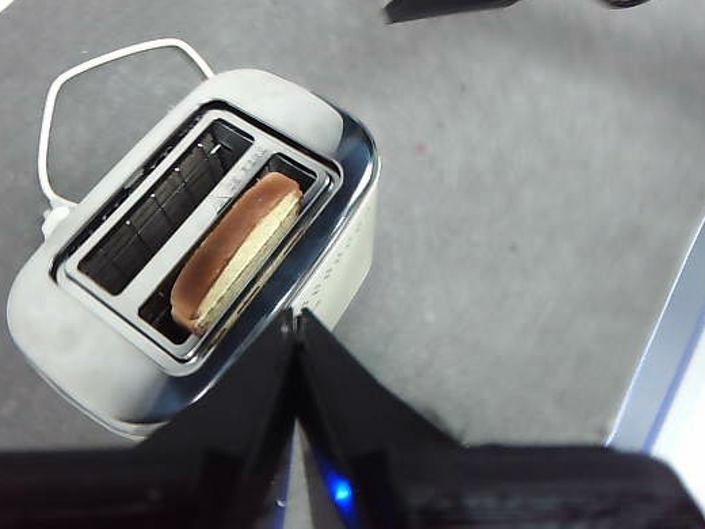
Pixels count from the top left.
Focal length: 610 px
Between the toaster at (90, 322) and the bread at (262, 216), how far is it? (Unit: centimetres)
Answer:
12.0 centimetres.
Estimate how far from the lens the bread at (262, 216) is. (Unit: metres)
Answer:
0.367 metres.
